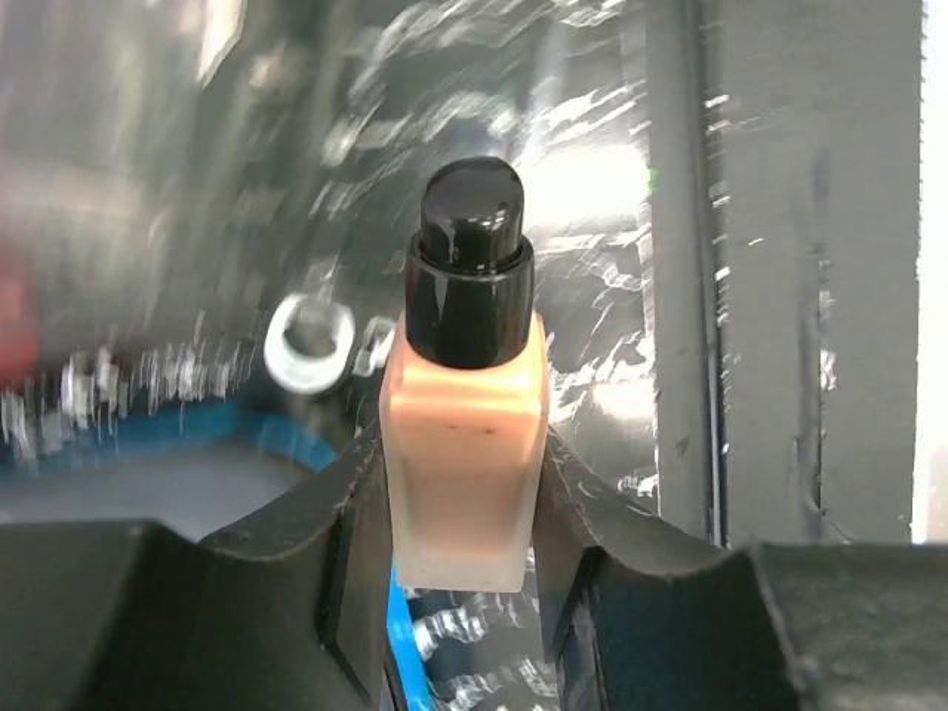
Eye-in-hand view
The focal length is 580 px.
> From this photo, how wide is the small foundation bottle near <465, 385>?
Looks like 31 millimeters.
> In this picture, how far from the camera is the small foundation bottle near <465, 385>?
The depth is 106 millimeters.
